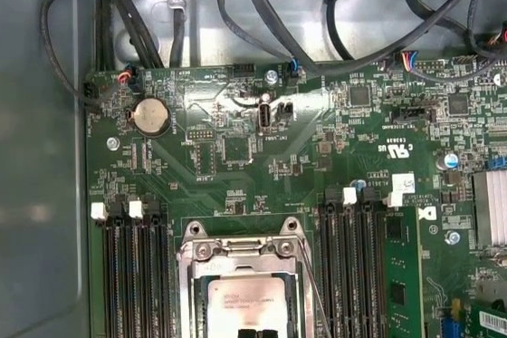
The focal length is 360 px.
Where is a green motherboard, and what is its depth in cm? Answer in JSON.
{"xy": [368, 156], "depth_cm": 20.9}
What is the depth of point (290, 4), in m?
0.228
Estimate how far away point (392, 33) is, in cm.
22.7
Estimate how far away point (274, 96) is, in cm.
21.2
